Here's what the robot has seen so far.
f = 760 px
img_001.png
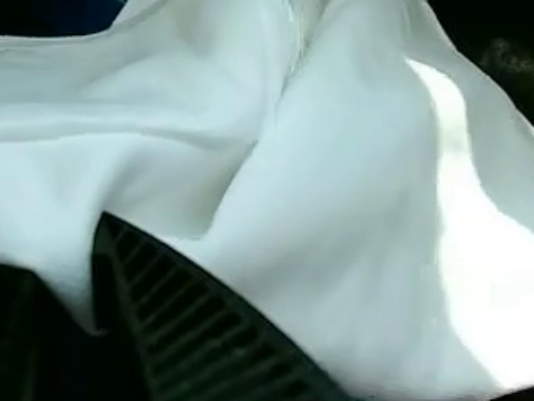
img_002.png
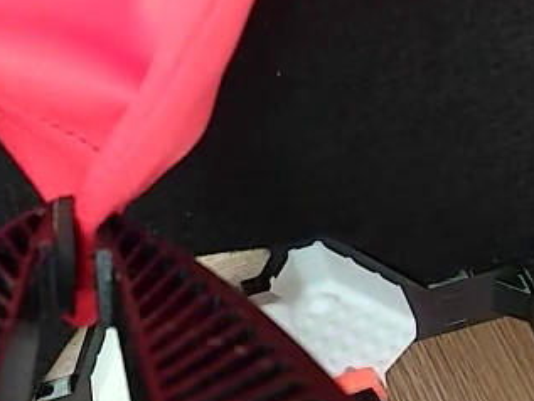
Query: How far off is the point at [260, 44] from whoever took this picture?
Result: roughly 0.169 metres
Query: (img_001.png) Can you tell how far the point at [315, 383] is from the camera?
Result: roughly 0.097 metres
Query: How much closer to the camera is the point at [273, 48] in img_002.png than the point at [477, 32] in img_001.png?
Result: 0.189 metres
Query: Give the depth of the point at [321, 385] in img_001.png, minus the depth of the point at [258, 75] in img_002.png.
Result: -0.079 metres
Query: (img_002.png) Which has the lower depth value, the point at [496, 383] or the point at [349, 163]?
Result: the point at [349, 163]
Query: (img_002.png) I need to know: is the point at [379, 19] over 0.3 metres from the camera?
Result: no
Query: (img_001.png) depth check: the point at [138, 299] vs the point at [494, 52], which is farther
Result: the point at [494, 52]
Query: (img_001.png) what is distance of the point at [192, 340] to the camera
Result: roughly 0.103 metres
